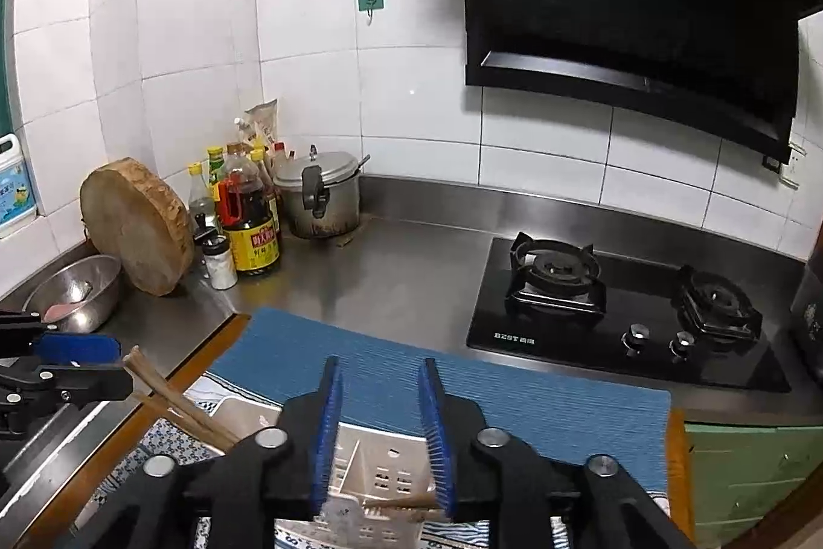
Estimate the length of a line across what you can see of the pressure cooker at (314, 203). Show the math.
True size: about 22.6 cm
Edge pixels: (309, 238), (322, 152)
Apparent size = sqrt((322 - 309)^2 + (238 - 152)^2) = 87 px
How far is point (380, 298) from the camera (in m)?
0.724
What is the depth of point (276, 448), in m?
0.080
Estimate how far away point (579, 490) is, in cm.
6.6
